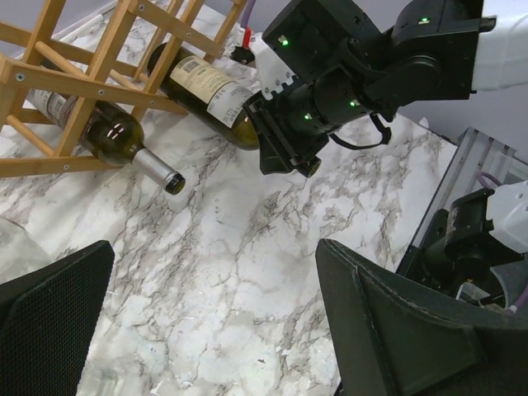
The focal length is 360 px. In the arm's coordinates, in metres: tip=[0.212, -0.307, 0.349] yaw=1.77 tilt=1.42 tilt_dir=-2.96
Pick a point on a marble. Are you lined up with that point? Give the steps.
Marble: at (211, 327)
Spot straight below the gripper: (193, 360)
Offset right in the image ≈ 0.021 m
Offset up in the image ≈ 0.039 m
Image right, in the arm's axes = (cos(yaw), sin(yaw)) = (cos(1.77), sin(1.77)) = (-0.198, 0.980)
Image up, in the arm's axes = (-sin(yaw), cos(yaw)) = (-0.980, -0.198)
Move = offset right × image right + offset up × image up = 0.021 × (-0.198, 0.980) + 0.039 × (-0.980, -0.198) = (-0.042, 0.013) m
Target = tip + move = (0.212, -0.307) + (-0.042, 0.013) = (0.170, -0.294) m
Length of the move = √((-0.042)² + 0.013²) = 0.044 m
Lined up (within 0.02 m)? 0.044 ≥ 0.02, so no
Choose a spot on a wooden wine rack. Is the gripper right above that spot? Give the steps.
Wooden wine rack: at (20, 76)
Spot straight below the gripper: (193, 360)
Offset right in the image ≈ -0.174 m
Offset up in the image ≈ 0.208 m
Image right, in the arm's axes = (cos(yaw), sin(yaw)) = (cos(1.77), sin(1.77)) = (-0.198, 0.980)
Image up, in the arm's axes = (-sin(yaw), cos(yaw)) = (-0.980, -0.198)
Move = offset right × image right + offset up × image up = -0.174 × (-0.198, 0.980) + 0.208 × (-0.980, -0.198) = (-0.169, -0.212) m
Target = tip + move = (0.212, -0.307) + (-0.169, -0.212) = (0.043, -0.519) m
Length of the move = √((-0.169)² + (-0.212)²) = 0.271 m
Lined up (within 0.02 m)? 0.271 ≥ 0.02, so no
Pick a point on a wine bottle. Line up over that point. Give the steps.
Wine bottle: at (112, 138)
Spot straight below the gripper: (193, 360)
Offset right in the image ≈ -0.117 m
Offset up in the image ≈ 0.247 m
Image right, in the arm's axes = (cos(yaw), sin(yaw)) = (cos(1.77), sin(1.77)) = (-0.198, 0.980)
Image up, in the arm's axes = (-sin(yaw), cos(yaw)) = (-0.980, -0.198)
Move = offset right × image right + offset up × image up = -0.117 × (-0.198, 0.980) + 0.247 × (-0.980, -0.198) = (-0.219, -0.164) m
Target = tip + move = (0.212, -0.307) + (-0.219, -0.164) = (-0.007, -0.471) m
Length of the move = √((-0.219)² + (-0.164)²) = 0.274 m
Already lined up (within 0.02 m)? 0.274 ≥ 0.02, so no
